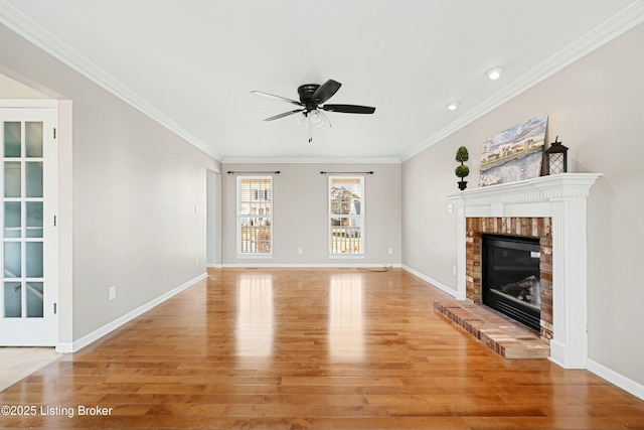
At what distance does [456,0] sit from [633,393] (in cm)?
278

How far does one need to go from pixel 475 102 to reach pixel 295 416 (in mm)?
3721

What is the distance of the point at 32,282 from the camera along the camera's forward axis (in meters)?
2.90

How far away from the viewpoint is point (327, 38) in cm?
249

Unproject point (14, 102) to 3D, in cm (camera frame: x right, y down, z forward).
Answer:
(-268, -98, 285)

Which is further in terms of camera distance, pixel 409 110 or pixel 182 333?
pixel 409 110

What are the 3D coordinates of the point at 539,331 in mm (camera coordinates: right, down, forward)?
(2002, 1072, 3010)

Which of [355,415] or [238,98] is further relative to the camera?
[238,98]

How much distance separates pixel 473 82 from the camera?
330 cm

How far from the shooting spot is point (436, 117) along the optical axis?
14.7ft

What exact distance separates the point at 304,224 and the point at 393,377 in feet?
17.6

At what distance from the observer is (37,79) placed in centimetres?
245

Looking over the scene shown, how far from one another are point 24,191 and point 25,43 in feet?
4.17

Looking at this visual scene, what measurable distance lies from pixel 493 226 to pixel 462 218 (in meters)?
0.66

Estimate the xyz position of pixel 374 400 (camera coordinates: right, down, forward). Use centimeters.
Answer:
(34, 119, 211)

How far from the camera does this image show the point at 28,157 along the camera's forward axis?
289 centimetres

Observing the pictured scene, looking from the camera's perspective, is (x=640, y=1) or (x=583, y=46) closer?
(x=640, y=1)

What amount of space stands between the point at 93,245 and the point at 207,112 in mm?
2108

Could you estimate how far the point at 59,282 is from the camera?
9.25 feet

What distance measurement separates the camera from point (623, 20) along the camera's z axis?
2.20 metres

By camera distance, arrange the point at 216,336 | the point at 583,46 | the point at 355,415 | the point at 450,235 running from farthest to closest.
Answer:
the point at 450,235 → the point at 216,336 → the point at 583,46 → the point at 355,415

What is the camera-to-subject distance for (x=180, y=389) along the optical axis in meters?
2.25

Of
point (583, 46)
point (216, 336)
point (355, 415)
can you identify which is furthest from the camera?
point (216, 336)
